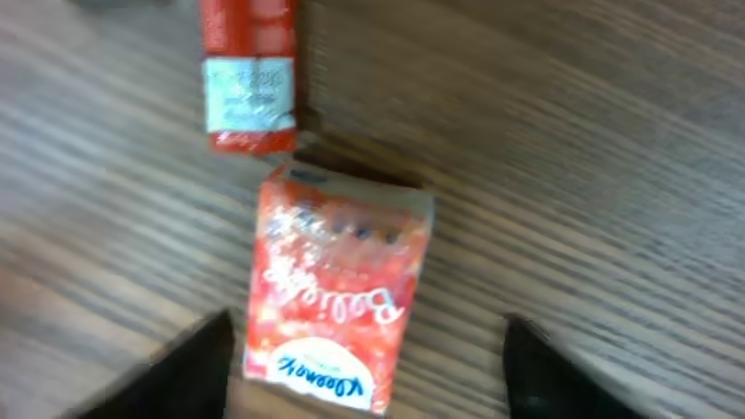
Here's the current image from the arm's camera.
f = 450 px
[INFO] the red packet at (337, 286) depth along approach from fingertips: 1.3 in.
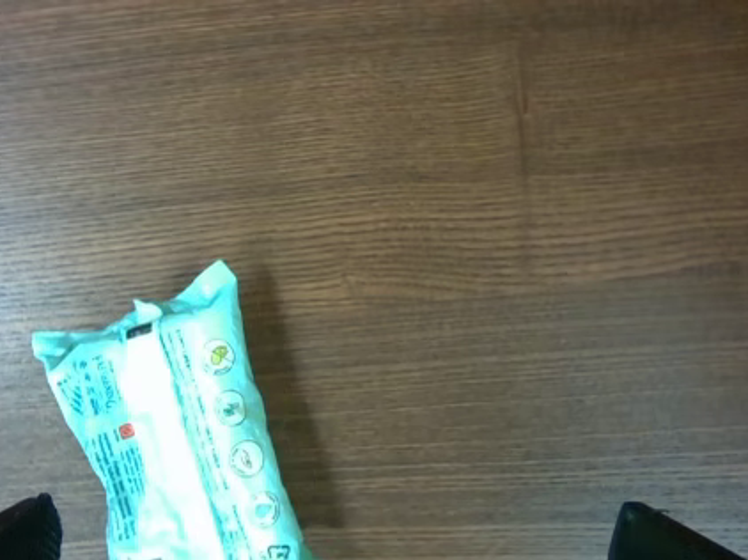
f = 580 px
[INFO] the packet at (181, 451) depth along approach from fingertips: 3.8 in.
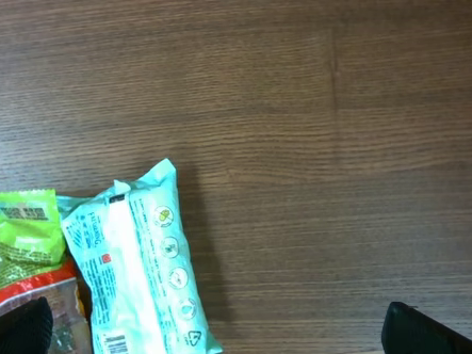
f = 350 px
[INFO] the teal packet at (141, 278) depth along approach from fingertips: 3.7 in.
